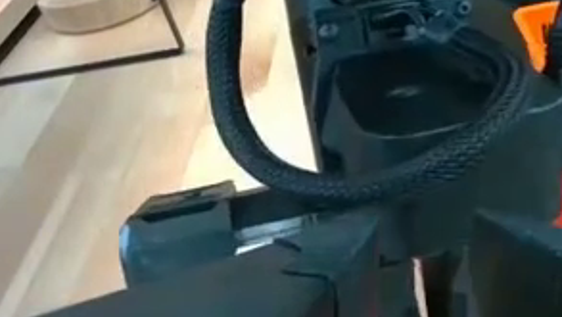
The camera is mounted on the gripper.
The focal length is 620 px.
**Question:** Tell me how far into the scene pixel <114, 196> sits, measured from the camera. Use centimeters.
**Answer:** 44.6 centimeters

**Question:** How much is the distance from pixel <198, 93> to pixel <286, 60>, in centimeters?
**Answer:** 7.7 centimeters

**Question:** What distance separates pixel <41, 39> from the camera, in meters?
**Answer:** 0.676 meters

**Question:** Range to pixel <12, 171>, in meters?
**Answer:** 0.501 meters

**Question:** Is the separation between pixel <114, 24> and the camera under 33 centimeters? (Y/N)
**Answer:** N

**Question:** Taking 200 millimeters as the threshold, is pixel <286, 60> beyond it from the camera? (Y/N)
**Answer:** Y

